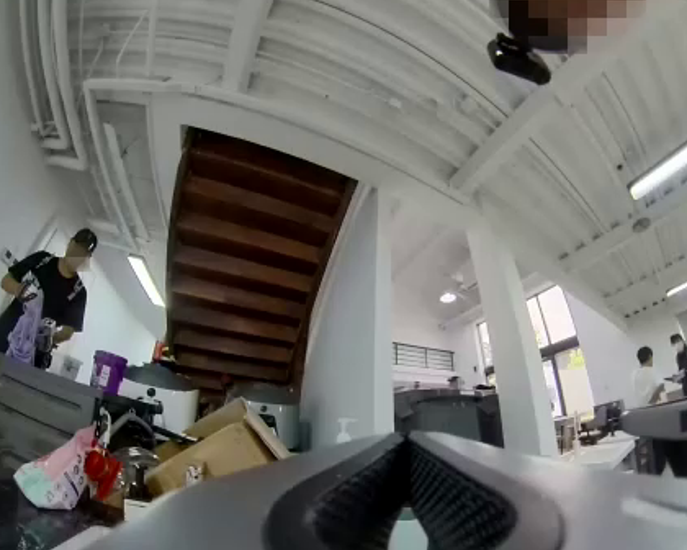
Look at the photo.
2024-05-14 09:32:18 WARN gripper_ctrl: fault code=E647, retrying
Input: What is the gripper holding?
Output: Nothing that can be seen
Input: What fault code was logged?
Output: The logged fault code is E647.
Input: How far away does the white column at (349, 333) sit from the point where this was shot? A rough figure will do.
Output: ~140 centimeters
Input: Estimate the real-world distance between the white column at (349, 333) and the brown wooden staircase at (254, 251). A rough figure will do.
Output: ~104 centimeters
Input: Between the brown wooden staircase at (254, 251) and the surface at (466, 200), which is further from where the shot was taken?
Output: the brown wooden staircase at (254, 251)
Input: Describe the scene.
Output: This is a wide, low view of a bright indoor space with white walls, exposed white ceiling beams and the underside of a dark wooden staircase. A person in a black cap and dark shirt stands at the left, near a cluttered area with a cardboard box and a purple bucket. More people and large windows are visible at the right.
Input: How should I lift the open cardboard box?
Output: Support it from underneath with both hands and keep it level so nothing inside spills out.
